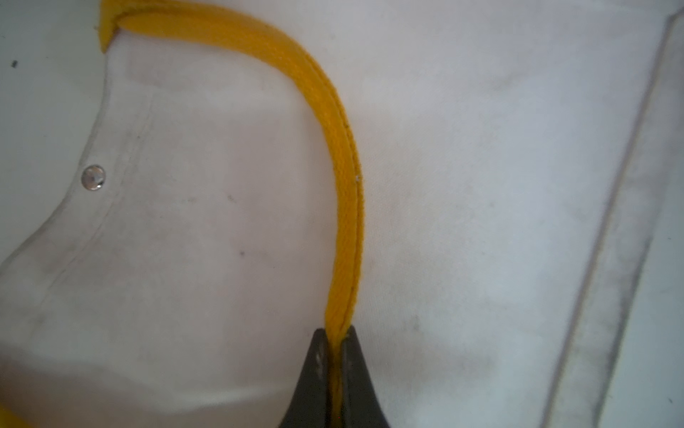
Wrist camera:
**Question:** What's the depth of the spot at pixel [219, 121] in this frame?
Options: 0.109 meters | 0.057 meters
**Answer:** 0.109 meters

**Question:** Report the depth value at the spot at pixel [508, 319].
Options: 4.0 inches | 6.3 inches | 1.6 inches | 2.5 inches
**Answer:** 4.0 inches

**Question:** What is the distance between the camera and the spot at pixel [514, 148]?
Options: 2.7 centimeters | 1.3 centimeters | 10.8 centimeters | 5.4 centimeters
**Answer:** 10.8 centimeters

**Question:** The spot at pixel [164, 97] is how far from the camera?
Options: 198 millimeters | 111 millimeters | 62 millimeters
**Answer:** 111 millimeters

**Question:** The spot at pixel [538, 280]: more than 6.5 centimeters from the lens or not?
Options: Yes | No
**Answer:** Yes

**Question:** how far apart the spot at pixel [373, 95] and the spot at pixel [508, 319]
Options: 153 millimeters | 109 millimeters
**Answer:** 109 millimeters

